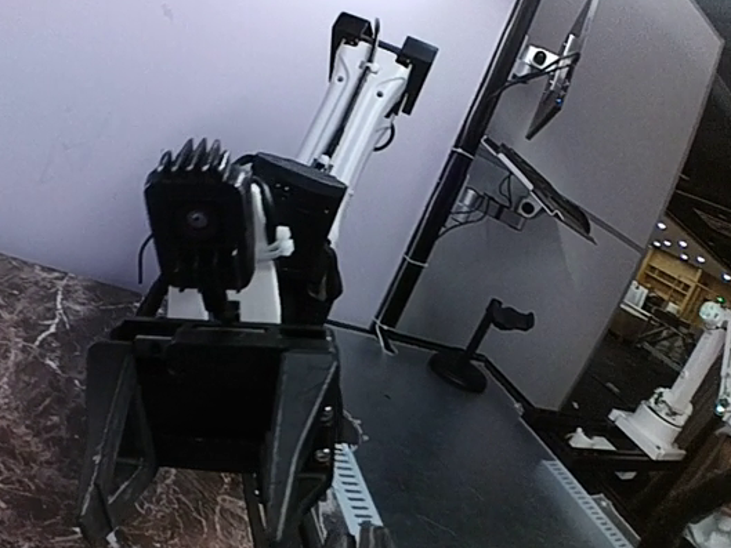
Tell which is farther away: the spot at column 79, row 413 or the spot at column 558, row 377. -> The spot at column 558, row 377
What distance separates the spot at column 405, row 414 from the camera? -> 61 cm
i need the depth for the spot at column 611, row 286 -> 131 cm
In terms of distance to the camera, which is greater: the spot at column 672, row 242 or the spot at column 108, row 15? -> The spot at column 672, row 242
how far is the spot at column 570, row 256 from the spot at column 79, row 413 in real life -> 118 cm
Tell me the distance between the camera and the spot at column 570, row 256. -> 120 cm
